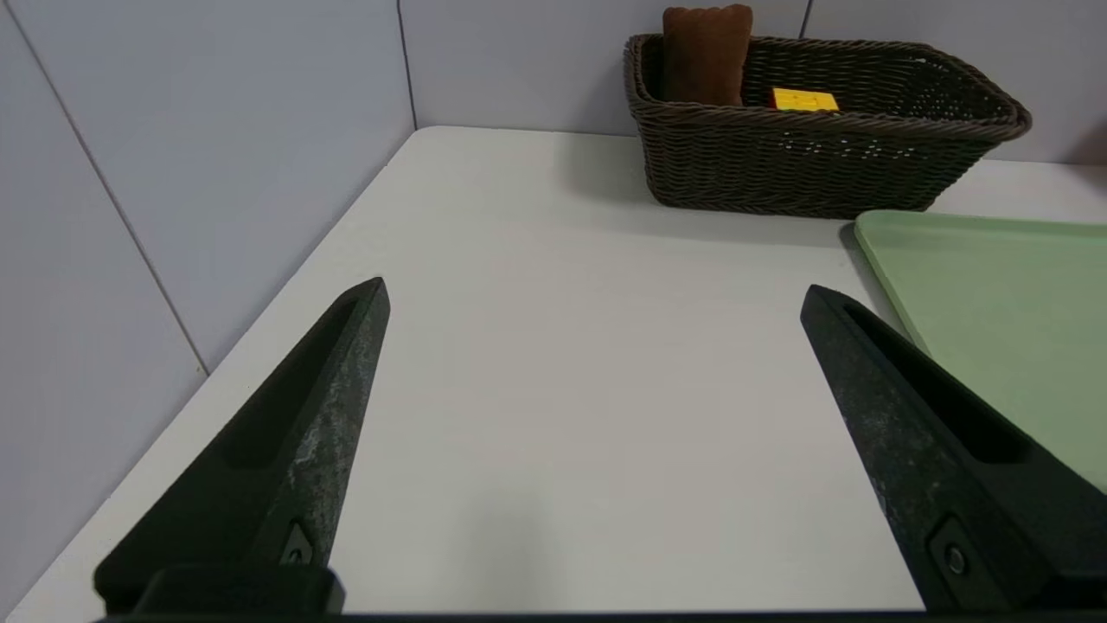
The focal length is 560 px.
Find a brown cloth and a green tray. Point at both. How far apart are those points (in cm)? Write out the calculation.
Brown cloth: at (705, 31), depth ~ 47.7 cm
Green tray: at (993, 282), depth ~ 40.6 cm
Difference across the image ~ 29.3 cm
Depth difference = 47.7 - 40.6 = 7.1 cm
Straight-line distance = sqrt(difference across the image**2 + depth difference**2) = sqrt(29.3**2 + 7.1**2) = 30.1 cm
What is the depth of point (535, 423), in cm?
30.5
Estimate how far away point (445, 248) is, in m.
0.441
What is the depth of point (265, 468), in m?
0.073
